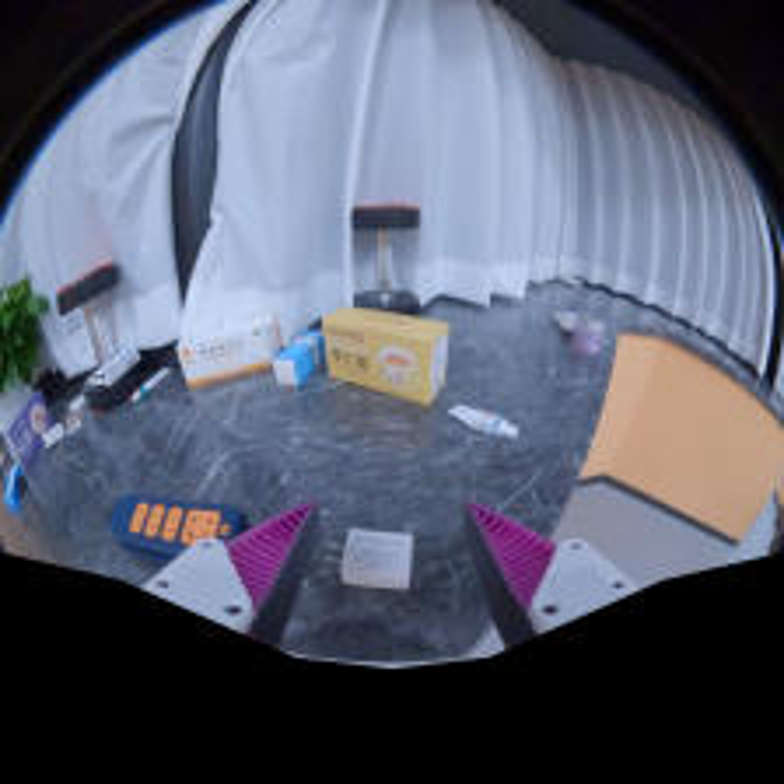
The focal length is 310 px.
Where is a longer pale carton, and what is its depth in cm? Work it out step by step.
Location: (397, 355)
Edge pixels: (378, 390), (389, 317)
Size in the image = √((389 - 378)² + (390 - 317)²) = 74 px
Physical size ≈ 10.4 cm
Distance = focal length · physical size / size in the image = 310 · 10.4 / 74 = 43.6 cm
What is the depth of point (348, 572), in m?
0.198
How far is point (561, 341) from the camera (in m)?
0.636
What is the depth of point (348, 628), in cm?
17.6
